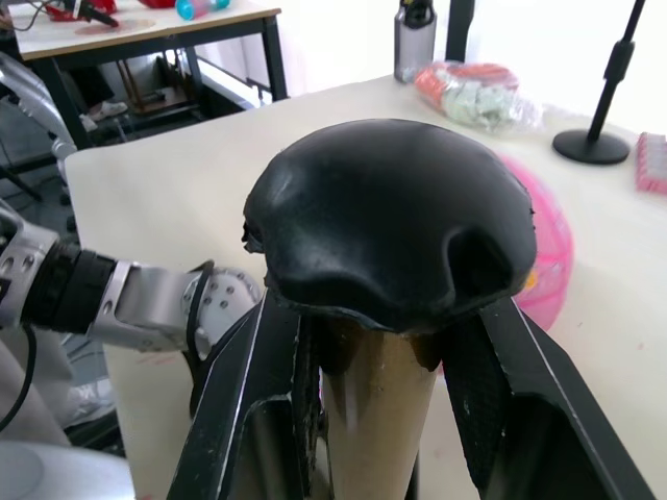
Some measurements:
the surface at [212, 17] observed depth: 135.2 centimeters
which farther the surface at [534, 351] or the surface at [335, 431]: The surface at [335, 431]
proximity winner the surface at [568, 374] vs the surface at [419, 82]: The surface at [568, 374]
camera depth of the surface at [414, 389]: 8.6 centimeters
